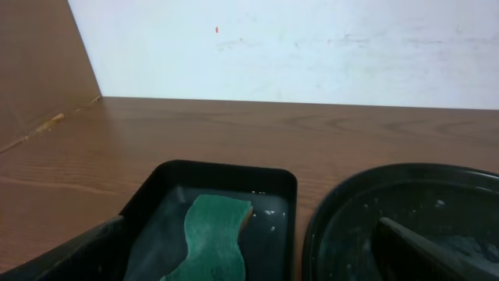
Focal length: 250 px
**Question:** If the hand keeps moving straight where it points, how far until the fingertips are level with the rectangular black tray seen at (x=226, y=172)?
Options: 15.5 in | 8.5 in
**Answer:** 8.5 in

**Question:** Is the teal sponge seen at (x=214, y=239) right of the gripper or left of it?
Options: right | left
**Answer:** left

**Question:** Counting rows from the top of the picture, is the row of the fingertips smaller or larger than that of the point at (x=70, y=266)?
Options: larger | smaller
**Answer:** smaller

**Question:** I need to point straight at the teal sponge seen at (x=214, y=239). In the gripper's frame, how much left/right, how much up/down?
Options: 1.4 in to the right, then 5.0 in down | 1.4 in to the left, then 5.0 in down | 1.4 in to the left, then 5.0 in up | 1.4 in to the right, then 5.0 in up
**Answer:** 1.4 in to the left, then 5.0 in down

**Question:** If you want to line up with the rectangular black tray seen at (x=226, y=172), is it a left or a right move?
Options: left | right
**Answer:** left

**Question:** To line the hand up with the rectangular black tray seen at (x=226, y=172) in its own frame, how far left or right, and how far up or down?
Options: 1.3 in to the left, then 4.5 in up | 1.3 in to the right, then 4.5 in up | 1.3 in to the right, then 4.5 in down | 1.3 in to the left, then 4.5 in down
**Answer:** 1.3 in to the left, then 4.5 in down

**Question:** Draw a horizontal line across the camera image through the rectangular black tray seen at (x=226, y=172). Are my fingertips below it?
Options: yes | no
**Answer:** yes

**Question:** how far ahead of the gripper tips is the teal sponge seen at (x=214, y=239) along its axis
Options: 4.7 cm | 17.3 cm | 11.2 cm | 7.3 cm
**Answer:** 11.2 cm

